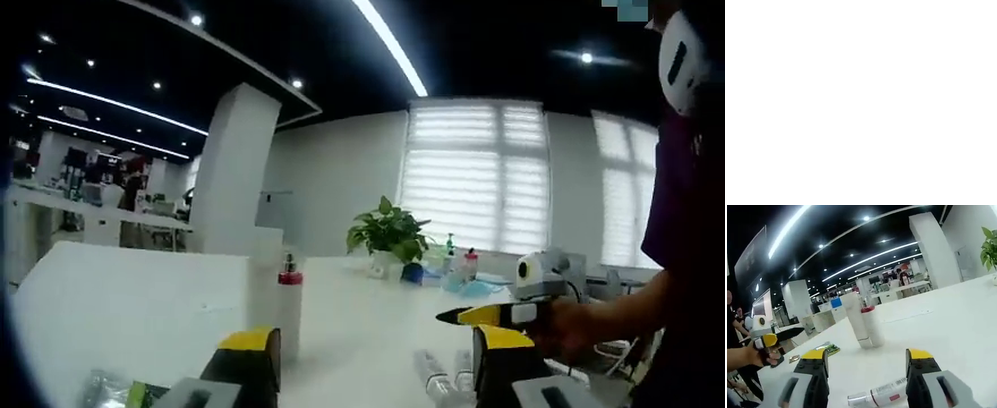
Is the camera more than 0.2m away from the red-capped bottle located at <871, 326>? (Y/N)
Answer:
Y
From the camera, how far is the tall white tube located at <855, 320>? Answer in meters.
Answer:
0.34m
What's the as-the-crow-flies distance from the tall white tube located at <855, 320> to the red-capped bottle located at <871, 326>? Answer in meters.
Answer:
0.06m
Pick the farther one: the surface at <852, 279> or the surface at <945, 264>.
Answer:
the surface at <852, 279>
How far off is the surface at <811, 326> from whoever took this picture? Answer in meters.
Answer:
4.05m
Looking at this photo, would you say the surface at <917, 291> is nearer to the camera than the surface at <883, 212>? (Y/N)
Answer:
N
